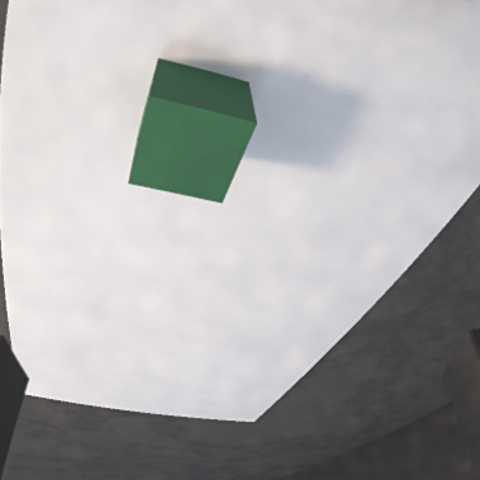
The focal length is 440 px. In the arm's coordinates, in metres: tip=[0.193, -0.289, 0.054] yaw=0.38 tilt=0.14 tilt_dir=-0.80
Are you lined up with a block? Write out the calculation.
Block: at (193, 132)
Where the gripper would land: (215, 72)
Gap right in the picture ≈ -0.011 m
Gap up in the picture ≈ -0.009 m
Picture right, in the arm's axes = (cos(yaw), sin(yaw)) = (cos(0.38), sin(0.38)) = (0.929, 0.371)
Picture up, in the arm's axes = (-sin(yaw), cos(yaw)) = (-0.371, 0.929)
Move = gap right * picture right + gap up * picture up = -0.011 * (0.929, 0.371) + (-0.009) * (-0.371, 0.929) = (-0.007, -0.012) m
New position = tip + move = (0.193, -0.289) + (-0.007, -0.012) = (0.186, -0.301) m
Length of the move = sqrt((-0.007)^2 + (-0.012)^2) = 0.014 m
Lined up (within 0.02 m)? 0.014 < 0.02, so yes
